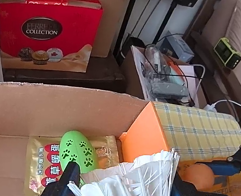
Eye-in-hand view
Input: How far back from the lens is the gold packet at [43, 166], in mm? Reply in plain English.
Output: The gold packet at [43, 166] has a depth from the camera of 200 mm.
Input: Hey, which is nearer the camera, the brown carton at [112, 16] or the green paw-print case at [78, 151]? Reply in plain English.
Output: From the camera's viewpoint, the closer of the brown carton at [112, 16] and the green paw-print case at [78, 151] is the green paw-print case.
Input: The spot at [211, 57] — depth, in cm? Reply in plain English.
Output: From where the picture was taken, the spot at [211, 57] is about 76.6 cm away.
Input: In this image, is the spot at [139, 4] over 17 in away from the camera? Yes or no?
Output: yes
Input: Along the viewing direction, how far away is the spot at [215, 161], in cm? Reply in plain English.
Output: Seen from the camera, the spot at [215, 161] lies at a depth of 19.5 cm.
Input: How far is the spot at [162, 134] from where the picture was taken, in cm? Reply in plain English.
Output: Seen from the camera, the spot at [162, 134] lies at a depth of 18.1 cm.
